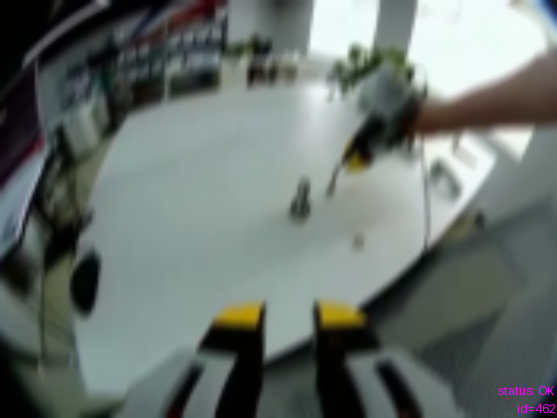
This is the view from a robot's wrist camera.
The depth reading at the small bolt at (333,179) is 15.0 inches.
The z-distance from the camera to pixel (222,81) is 96.3 inches.
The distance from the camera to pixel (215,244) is 12.1 inches.
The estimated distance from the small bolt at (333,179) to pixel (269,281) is 8.9 inches.
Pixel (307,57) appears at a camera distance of 133.1 inches.
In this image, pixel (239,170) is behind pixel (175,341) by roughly 9.5 inches.
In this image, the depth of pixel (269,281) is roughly 10.6 inches.
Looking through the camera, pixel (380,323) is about 8.7 inches away.
